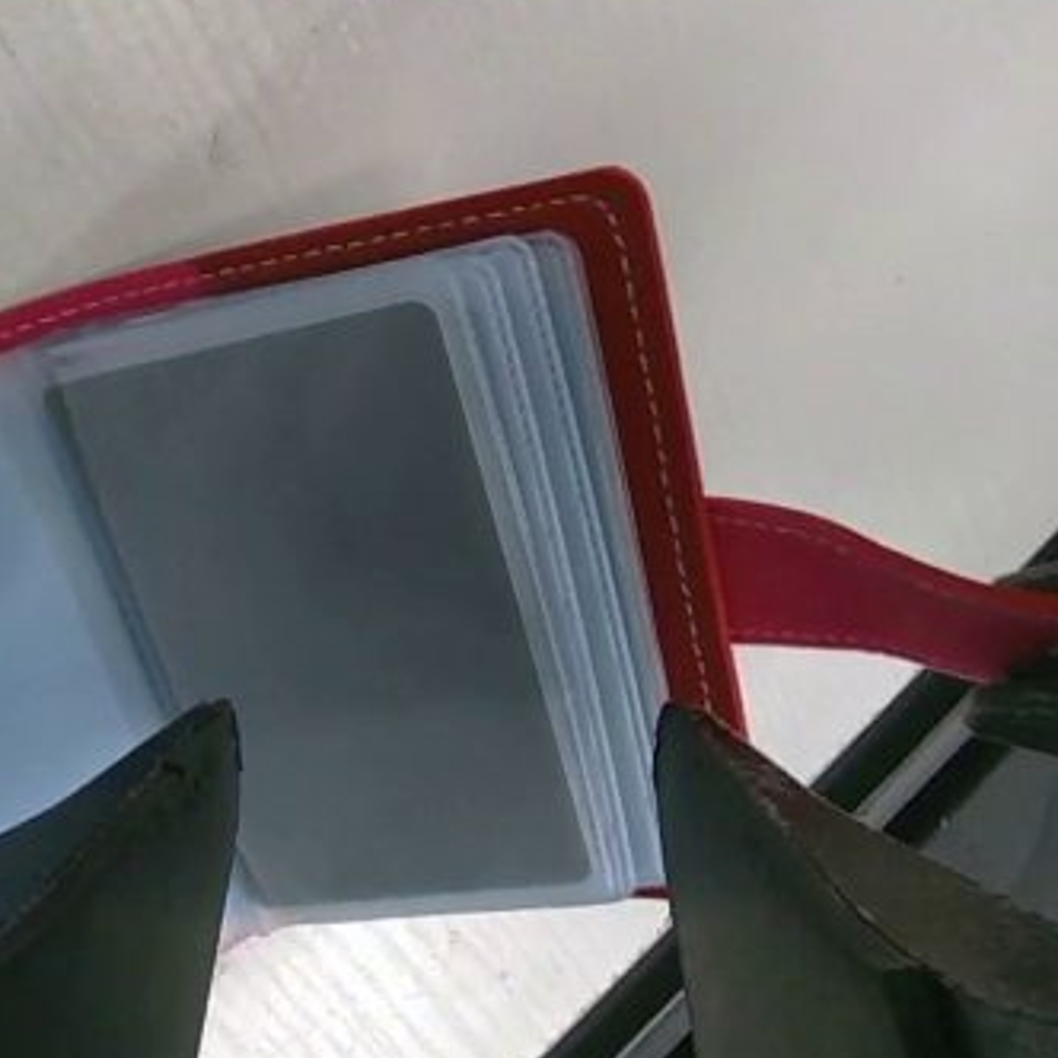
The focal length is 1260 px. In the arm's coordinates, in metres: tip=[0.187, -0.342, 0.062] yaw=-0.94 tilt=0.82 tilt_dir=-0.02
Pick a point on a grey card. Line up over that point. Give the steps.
Grey card: pixel (291, 485)
Where the gripper would land: (387, 698)
Error right in the image ≈ -0.009 m
Error up in the image ≈ 0.028 m
Image right, in the arm's axes = (cos(yaw), sin(yaw)) = (cos(-0.94), sin(-0.94)) = (0.590, -0.808)
Image up, in the arm's axes = (-sin(yaw), cos(yaw)) = (0.808, 0.590)
Move = error right × image right + error up × image up = -0.009 × (0.590, -0.808) + 0.028 × (0.808, 0.590) = (0.017, 0.024) m
New position = tip + move = (0.187, -0.342) + (0.017, 0.024) = (0.204, -0.318) m
Distance to move = √(0.017² + 0.024²) = 0.029 m
Already lined up (within 0.02 m)? 0.029 ≥ 0.02, so no
